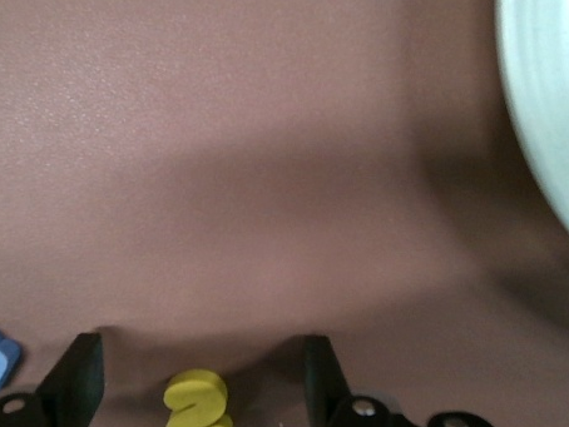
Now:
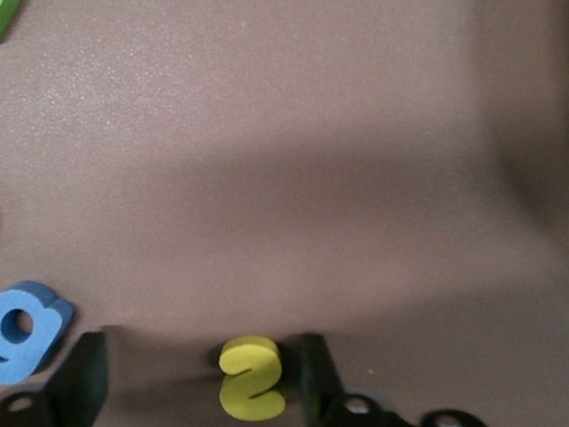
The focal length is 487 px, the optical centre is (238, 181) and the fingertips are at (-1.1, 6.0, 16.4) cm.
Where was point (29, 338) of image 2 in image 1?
out of view
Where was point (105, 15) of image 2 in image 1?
[42, 58]
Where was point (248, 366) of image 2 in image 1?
[192, 401]
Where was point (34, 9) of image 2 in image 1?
out of view
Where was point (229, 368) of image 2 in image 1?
[174, 404]
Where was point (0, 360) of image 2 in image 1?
out of view
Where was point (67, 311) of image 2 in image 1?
[13, 351]
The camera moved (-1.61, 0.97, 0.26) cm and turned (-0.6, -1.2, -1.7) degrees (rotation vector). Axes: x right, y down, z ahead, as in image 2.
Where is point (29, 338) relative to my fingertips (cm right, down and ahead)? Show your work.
Same point in image 1: out of view, so can't triangulate
Depth by eye ≈ 15.1 cm
Right of the camera = (x - centre x) * depth / focal length = (29 - 238) * 15.1 / 487 = -6.5 cm
Down from the camera = (y - centre y) * depth / focal length = (338 - 181) * 15.1 / 487 = 4.9 cm
Offset = (right, down, depth) - fingertips = (-6.5, 4.9, 15.1) - (-1.1, 6.0, 16.4) = (-5.4, -1.1, -1.3) cm
Between the fingers? no
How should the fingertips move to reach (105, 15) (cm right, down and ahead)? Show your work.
Same point in image 1: (42, 58)
Lens distortion: small
Without the rotation = (42, 58) rotated by (0.6, 1.2, 1.7) degrees = (57, 48)
Parallax in x = 57 - 105 = -48 px
Pixels from centre = 57 - 238 = -181 px
Depth = (focal length * move right - pixels from centre * move ahead) / parallax = (487 * (-1.61) - (-181) * 0.26) / (-48) = (-784.07 - (-47.06)) / (-48) = -737.01 / (-48) = 15.4 cm
Right of the camera = (x - centre x) * depth / focal length = (105 - 238) * 15.4 / 487 = -4.2 cm
Down from the camera = (y - centre y) * depth / focal length = (15 - 181) * 15.4 / 487 = -5.2 cm
Offset = (right, down, depth) - fingertips = (-4.2, -5.2, 15.4) - (-1.1, 6.0, 16.4) = (-3.1, -11.2, -1.0) cm
Between the fingers? no
